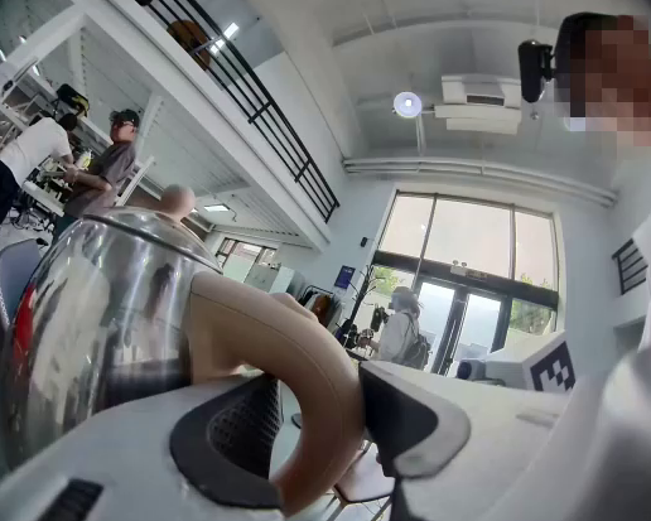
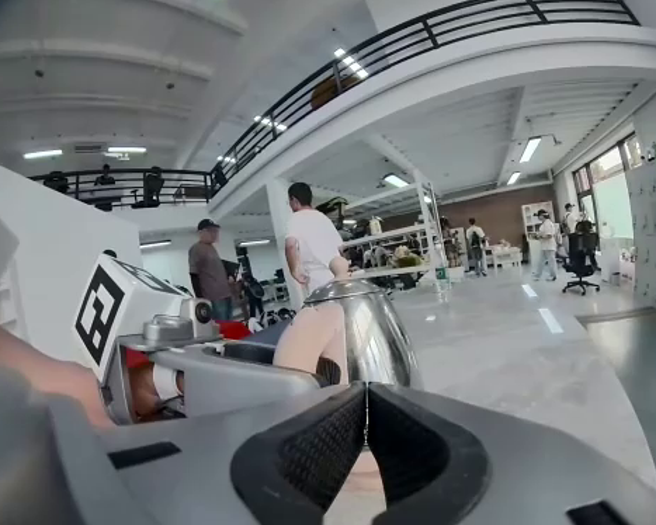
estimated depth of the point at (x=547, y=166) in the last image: 329 cm
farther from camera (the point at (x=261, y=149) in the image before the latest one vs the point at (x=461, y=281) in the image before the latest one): The point at (x=461, y=281) in the image before the latest one
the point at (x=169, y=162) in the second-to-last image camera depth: 329 cm
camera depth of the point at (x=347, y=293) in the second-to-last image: 353 cm
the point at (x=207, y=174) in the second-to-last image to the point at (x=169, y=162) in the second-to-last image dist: 112 cm
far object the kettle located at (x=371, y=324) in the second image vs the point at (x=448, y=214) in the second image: The point at (x=448, y=214) in the second image
